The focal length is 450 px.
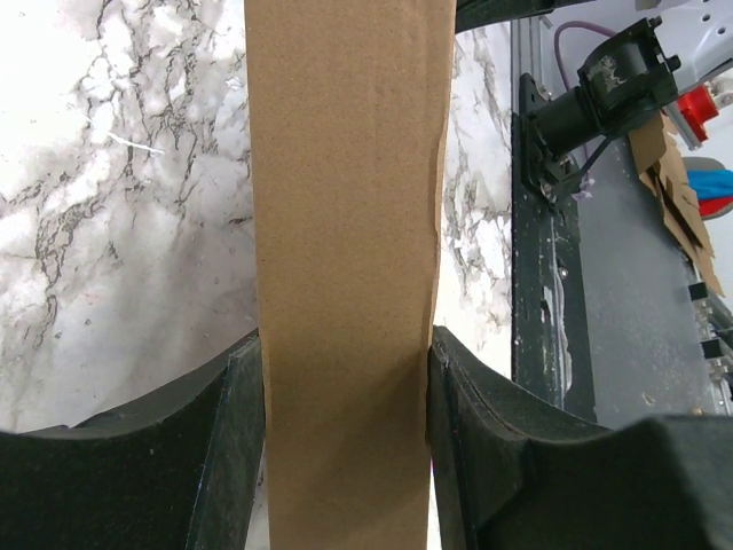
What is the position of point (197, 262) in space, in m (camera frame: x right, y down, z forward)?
(-0.083, -0.009, 0.216)

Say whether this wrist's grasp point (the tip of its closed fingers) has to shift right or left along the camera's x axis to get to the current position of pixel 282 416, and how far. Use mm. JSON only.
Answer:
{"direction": "left", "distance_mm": 19}

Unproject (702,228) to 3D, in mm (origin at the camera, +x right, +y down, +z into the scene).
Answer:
(693, -110, 928)

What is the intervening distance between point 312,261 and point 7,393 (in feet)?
0.412

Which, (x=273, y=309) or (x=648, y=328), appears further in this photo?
(x=648, y=328)

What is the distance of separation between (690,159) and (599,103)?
3.246ft

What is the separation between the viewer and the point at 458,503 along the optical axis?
3.74 inches

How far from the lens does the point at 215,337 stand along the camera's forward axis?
0.210 m

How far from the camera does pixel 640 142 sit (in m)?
0.798

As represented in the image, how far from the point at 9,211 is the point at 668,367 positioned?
0.698 meters

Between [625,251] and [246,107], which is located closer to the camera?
[246,107]

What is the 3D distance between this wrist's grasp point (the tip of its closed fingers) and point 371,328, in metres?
0.027

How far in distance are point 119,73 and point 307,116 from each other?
0.168 m

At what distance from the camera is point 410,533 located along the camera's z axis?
0.144 m

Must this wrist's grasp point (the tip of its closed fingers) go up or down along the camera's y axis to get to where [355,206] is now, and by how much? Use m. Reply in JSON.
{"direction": "up", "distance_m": 0.037}

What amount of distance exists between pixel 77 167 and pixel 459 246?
0.266 metres

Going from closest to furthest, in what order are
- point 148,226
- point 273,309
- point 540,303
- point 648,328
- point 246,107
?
point 273,309
point 148,226
point 246,107
point 540,303
point 648,328

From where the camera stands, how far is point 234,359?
110 mm

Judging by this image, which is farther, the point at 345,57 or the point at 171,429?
the point at 345,57

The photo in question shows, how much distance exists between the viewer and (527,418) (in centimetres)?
7.4

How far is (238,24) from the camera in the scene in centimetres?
28.3

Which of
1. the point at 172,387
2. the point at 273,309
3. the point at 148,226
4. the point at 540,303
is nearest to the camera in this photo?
the point at 172,387

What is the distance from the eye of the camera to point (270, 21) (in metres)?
0.103

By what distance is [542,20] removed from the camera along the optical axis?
71.4 centimetres

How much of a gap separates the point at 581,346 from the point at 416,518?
0.364 meters

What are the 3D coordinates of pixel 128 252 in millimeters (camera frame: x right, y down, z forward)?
(-107, -13, 196)

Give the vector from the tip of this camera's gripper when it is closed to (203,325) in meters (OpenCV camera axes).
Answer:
(-0.071, 0.002, 0.059)
